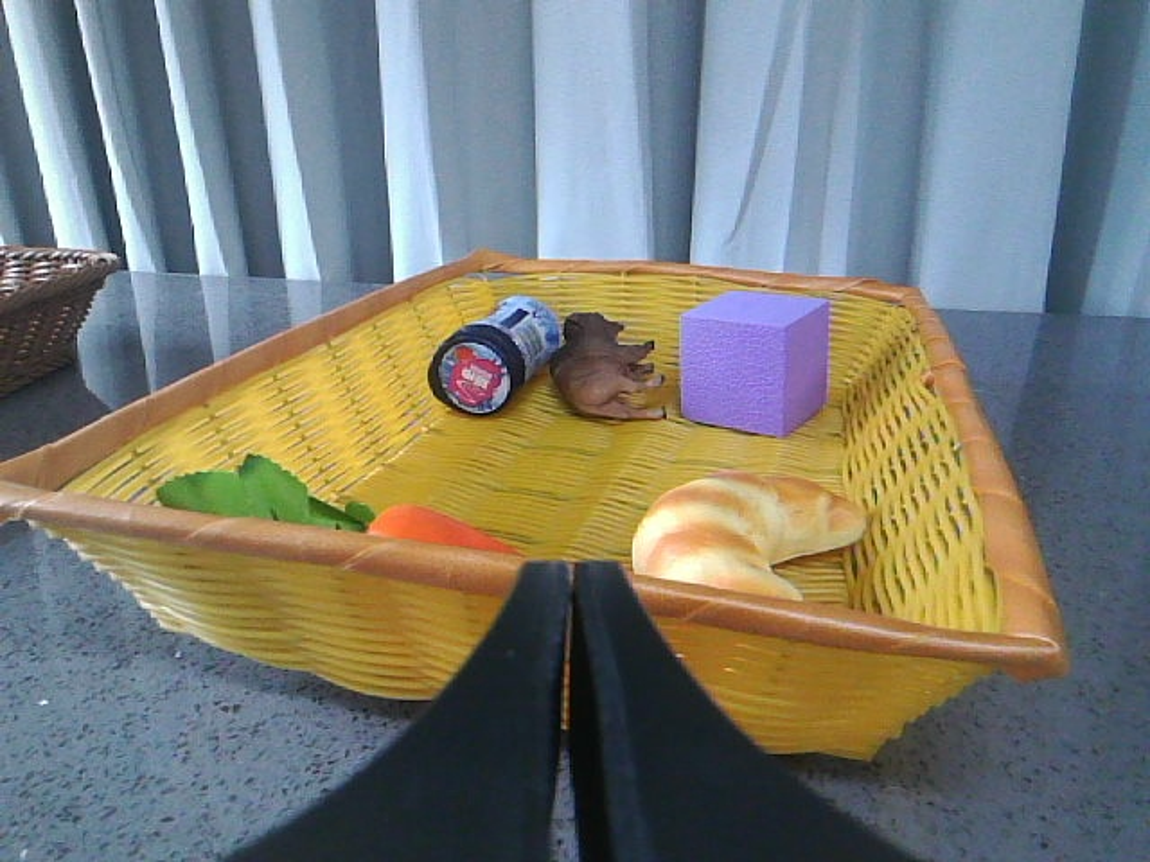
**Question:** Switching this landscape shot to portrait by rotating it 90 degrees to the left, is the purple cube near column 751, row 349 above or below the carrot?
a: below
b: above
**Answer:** b

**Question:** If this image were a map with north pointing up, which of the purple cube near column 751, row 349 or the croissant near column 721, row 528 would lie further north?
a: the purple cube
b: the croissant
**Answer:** a

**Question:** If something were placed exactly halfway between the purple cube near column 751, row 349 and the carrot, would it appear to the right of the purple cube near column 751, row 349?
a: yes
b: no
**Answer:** b

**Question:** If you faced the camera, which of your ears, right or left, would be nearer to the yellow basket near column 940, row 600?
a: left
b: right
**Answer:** a

